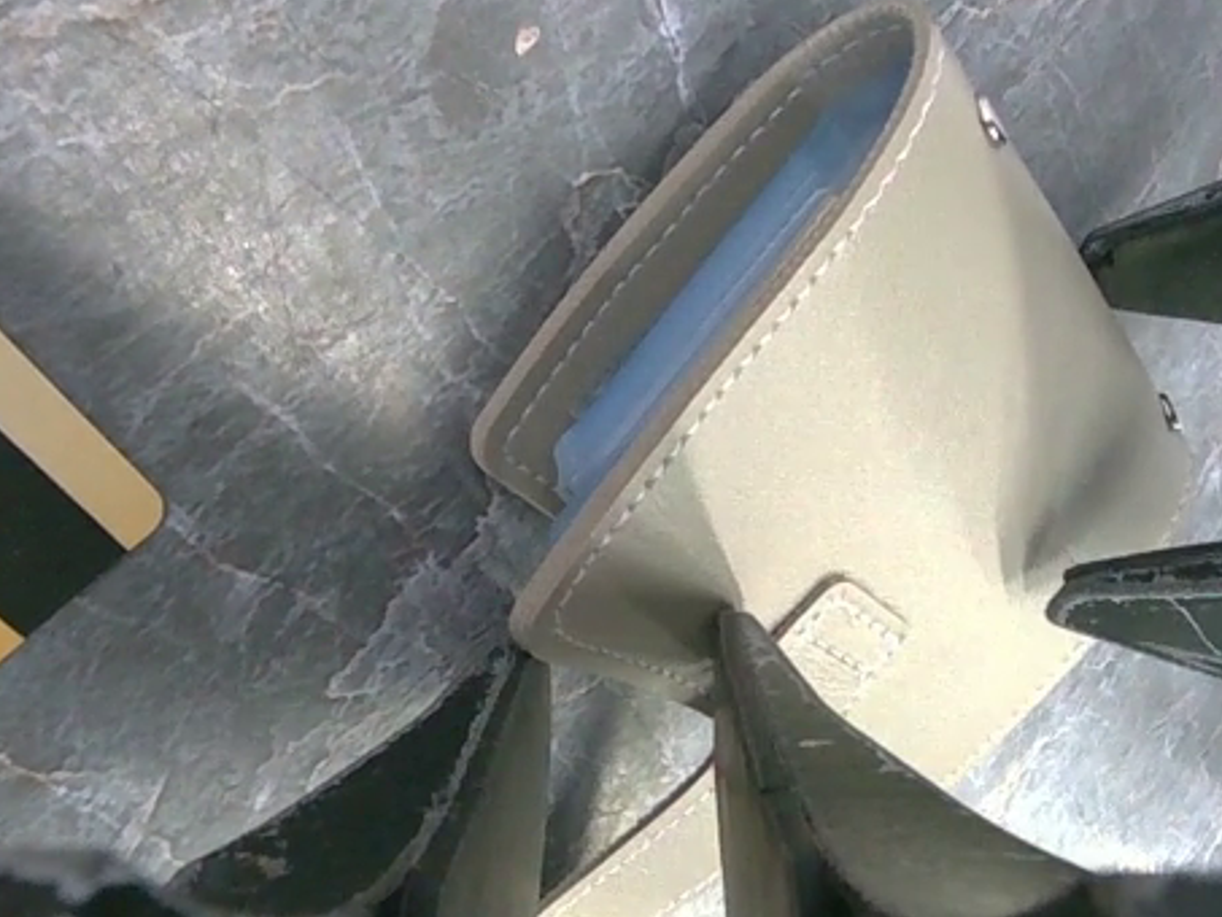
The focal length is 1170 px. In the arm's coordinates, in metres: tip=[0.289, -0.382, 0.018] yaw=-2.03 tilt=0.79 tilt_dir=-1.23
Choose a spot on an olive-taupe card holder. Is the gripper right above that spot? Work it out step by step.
Olive-taupe card holder: at (826, 424)
Spot straight below the gripper: (626, 640)
Error right in the picture ≈ 0.015 m
Error up in the picture ≈ 0.030 m
Picture right, in the arm's axes = (cos(yaw), sin(yaw)) = (cos(-2.03), sin(-2.03)) = (-0.443, -0.896)
Picture up, in the arm's axes = (-sin(yaw), cos(yaw)) = (0.896, -0.443)
Move = error right × picture right + error up × picture up = 0.015 × (-0.443, -0.896) + 0.030 × (0.896, -0.443) = (0.020, -0.027) m
Target = tip + move = (0.289, -0.382) + (0.020, -0.027) = (0.309, -0.409) m
Length of the move = √(0.020² + (-0.027)²) = 0.034 m
Lined up (within 0.02 m)? 0.034 ≥ 0.02, so no
